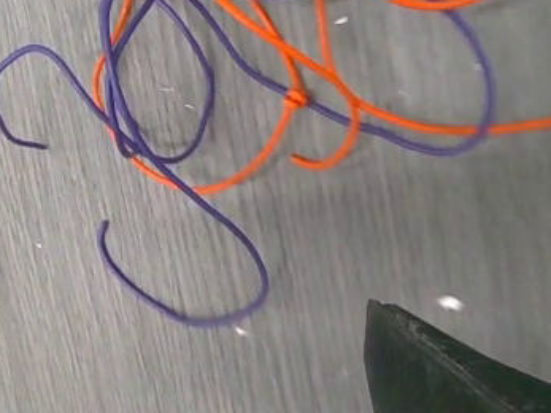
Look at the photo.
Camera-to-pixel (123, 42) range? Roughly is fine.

About 21 centimeters.

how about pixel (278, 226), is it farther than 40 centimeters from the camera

No.

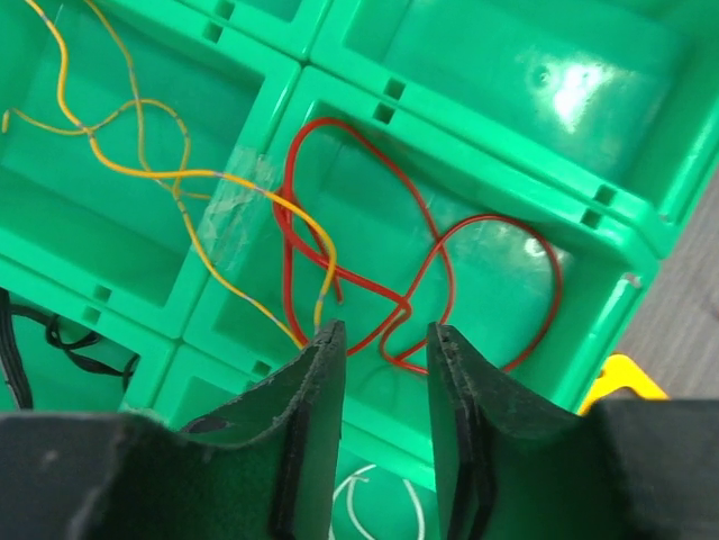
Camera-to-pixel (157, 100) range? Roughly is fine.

About 27 centimeters.

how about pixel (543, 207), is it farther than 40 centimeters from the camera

No.

